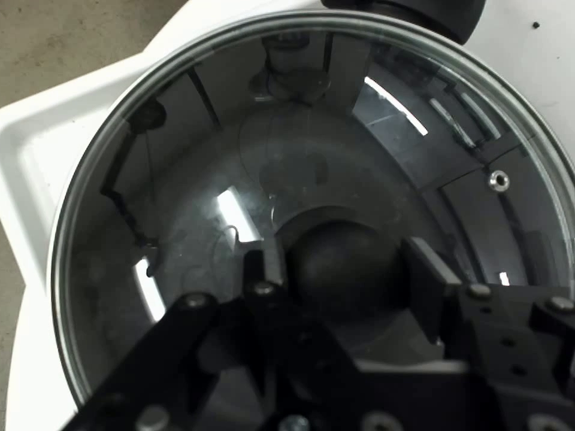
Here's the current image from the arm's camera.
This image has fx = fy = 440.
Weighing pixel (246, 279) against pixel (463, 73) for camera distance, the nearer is pixel (246, 279).
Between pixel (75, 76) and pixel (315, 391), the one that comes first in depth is pixel (315, 391).
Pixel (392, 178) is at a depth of 0.210 m.
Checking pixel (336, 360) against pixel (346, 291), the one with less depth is pixel (336, 360).
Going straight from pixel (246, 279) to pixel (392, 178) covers 0.104 m.
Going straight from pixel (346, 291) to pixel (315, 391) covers 0.068 m.
